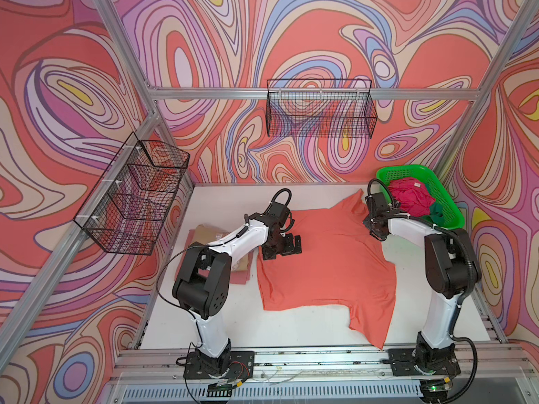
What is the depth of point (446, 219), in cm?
106.1
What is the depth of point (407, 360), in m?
0.751
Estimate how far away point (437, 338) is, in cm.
62.0
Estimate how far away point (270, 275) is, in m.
0.917
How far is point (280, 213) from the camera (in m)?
0.777
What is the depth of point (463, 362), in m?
0.764
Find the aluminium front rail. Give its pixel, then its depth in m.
(476, 362), 0.706 m
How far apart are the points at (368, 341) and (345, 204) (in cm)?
56.0
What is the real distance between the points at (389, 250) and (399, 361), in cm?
39.1
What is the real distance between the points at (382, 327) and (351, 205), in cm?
51.2
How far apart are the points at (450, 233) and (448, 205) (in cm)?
56.4
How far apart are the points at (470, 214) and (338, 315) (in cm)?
66.2
